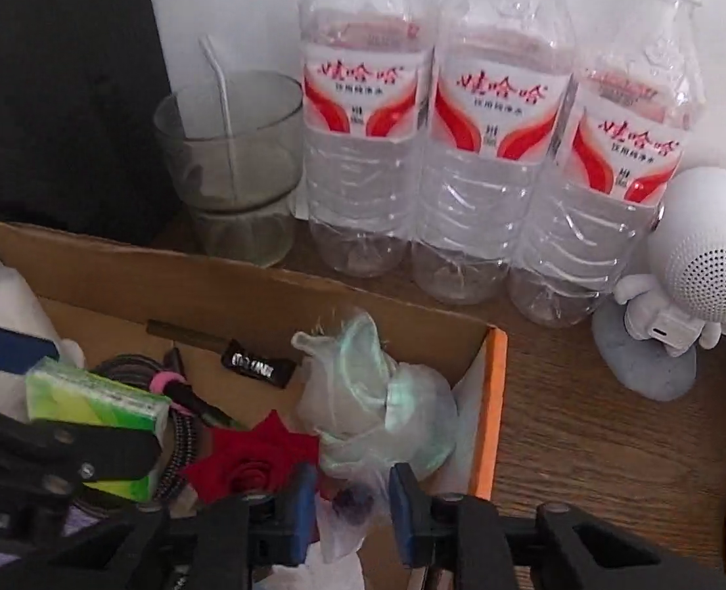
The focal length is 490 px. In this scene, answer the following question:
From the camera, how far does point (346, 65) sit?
202 millimetres

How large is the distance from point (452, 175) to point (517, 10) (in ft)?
0.29

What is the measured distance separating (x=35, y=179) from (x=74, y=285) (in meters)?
0.07

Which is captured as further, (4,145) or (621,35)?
(4,145)

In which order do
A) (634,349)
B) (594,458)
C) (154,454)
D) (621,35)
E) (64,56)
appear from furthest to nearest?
(634,349)
(594,458)
(64,56)
(621,35)
(154,454)

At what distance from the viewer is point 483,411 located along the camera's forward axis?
17.9 centimetres

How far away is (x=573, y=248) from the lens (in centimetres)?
24.0

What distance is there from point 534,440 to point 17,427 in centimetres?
23.4

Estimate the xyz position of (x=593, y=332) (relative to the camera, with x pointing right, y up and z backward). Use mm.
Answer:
(147, -20, -288)

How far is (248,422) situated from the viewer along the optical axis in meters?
0.24

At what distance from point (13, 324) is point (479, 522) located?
0.805ft

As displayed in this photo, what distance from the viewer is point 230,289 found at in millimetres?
225

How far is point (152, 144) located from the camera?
0.30 metres

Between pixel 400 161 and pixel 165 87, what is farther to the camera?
pixel 165 87

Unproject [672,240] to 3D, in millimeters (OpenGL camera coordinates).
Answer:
(154, 32, -209)

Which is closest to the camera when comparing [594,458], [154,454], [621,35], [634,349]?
[154,454]

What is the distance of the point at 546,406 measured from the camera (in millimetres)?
254

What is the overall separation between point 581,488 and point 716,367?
15.4 centimetres

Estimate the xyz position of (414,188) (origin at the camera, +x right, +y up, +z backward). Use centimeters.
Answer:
(2.6, 5.5, -24.7)

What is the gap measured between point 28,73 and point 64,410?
16.2cm

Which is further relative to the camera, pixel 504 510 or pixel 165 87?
pixel 165 87

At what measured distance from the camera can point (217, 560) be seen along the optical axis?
65mm

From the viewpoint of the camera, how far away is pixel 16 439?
0.302 ft
